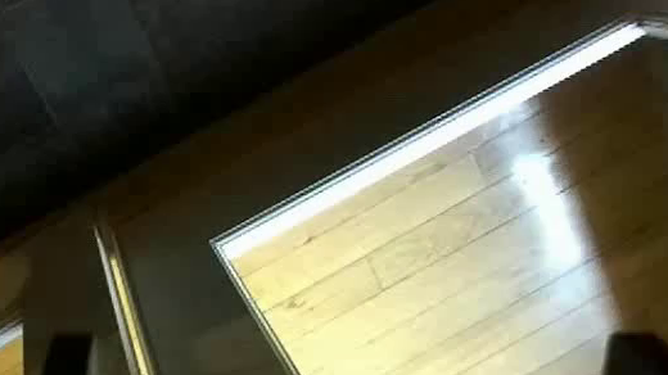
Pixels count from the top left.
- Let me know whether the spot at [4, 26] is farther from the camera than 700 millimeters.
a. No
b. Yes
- b
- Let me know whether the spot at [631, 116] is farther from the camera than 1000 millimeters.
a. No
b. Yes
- b
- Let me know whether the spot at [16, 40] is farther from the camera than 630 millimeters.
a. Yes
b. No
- a
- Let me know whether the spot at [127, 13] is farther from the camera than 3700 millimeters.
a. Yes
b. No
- b
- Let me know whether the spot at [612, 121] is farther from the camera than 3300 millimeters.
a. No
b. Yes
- a
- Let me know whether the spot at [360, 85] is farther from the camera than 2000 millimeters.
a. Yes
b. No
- b
